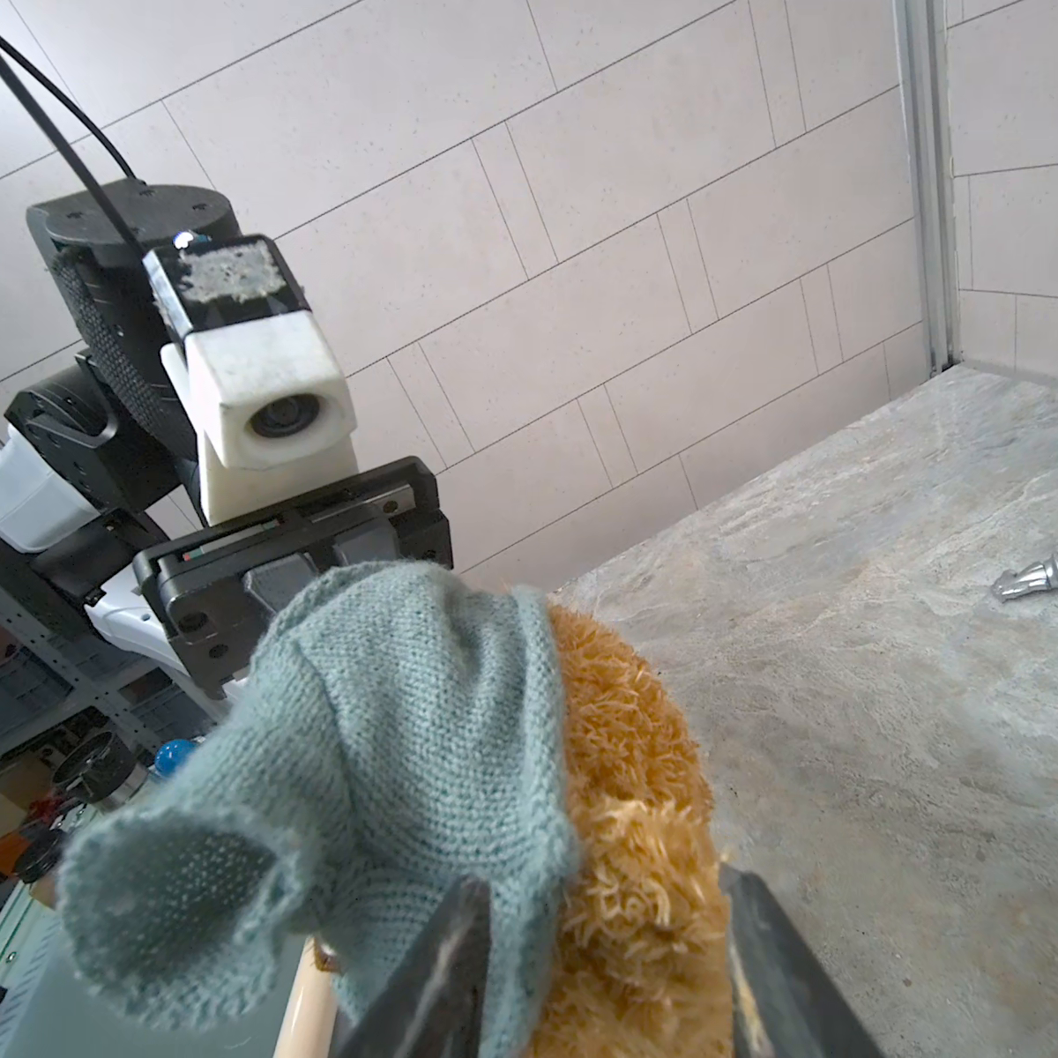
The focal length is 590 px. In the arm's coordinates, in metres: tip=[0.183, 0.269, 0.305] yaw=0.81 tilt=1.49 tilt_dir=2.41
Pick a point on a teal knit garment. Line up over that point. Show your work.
Teal knit garment: at (382, 777)
Spot straight below the gripper: below the image
Gap right in the image: about -0.038 m
Gap up in the image: about 0.027 m
Image right, in the arm's axes = (cos(yaw), sin(yaw)) = (cos(0.81), sin(0.81)) = (0.689, 0.724)
Image up, in the arm's axes = (-sin(yaw), cos(yaw)) = (-0.724, 0.689)
Move = gap right * image right + gap up * image up = -0.038 * (0.689, 0.724) + 0.027 * (-0.724, 0.689) = (-0.046, -0.009) m
Goal = tip + move = (0.183, 0.269) + (-0.046, -0.009) = (0.137, 0.260) m
Distance to move = sqrt((-0.046)^2 + (-0.009)^2) = 0.047 m
Lined up already (within 0.02 m)? 0.047 >= 0.02, so no
